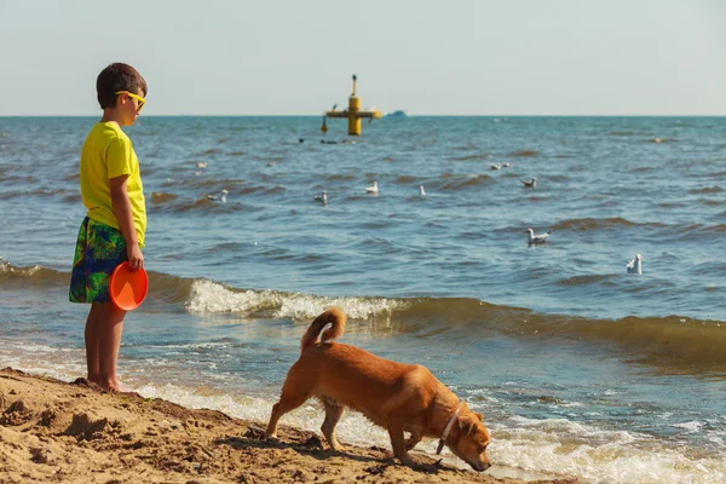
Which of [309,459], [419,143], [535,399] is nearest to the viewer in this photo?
[309,459]

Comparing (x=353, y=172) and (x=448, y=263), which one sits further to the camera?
(x=353, y=172)

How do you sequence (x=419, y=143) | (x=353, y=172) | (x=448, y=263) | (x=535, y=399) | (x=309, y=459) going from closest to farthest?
(x=309, y=459)
(x=535, y=399)
(x=448, y=263)
(x=353, y=172)
(x=419, y=143)

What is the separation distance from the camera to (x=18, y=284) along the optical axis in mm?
12188

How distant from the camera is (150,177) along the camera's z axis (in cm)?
3225

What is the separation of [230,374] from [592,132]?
71959 millimetres

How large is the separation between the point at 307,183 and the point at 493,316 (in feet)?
64.4

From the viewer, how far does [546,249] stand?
50.5ft

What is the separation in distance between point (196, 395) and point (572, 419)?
9.42 feet

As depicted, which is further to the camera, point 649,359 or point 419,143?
point 419,143

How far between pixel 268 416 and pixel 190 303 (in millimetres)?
4875

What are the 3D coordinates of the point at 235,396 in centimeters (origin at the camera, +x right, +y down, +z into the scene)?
(-99, 120, 694)

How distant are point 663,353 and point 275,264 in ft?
21.8

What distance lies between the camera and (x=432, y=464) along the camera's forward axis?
516cm

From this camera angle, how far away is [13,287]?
1203 cm

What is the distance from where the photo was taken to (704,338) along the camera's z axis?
30.7 feet

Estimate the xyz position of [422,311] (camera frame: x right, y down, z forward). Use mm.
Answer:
(705, 819, 10531)

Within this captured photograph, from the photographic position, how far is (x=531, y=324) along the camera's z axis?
32.8 ft

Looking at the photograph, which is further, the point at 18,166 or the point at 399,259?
the point at 18,166

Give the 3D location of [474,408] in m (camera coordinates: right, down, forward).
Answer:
(0.85, 1.27, 6.81)

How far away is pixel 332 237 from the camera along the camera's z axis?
16.8 metres

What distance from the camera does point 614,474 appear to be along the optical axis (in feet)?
18.2

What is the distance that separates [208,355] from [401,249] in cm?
721
